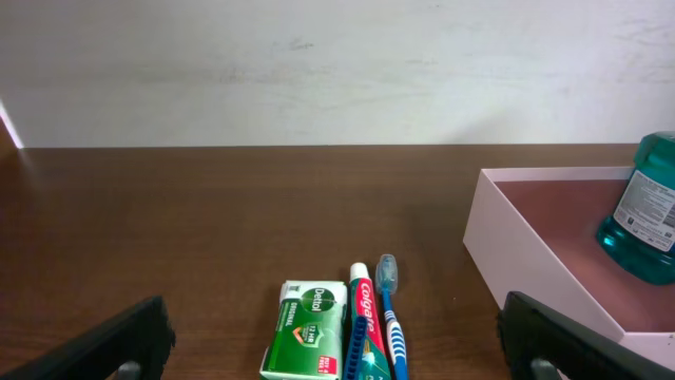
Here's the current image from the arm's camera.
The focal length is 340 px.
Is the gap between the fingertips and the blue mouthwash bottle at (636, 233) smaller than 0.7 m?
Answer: yes
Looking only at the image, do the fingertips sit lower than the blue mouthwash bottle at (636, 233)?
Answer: yes
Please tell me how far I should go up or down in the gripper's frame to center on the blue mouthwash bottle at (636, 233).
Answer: down 0.110 m
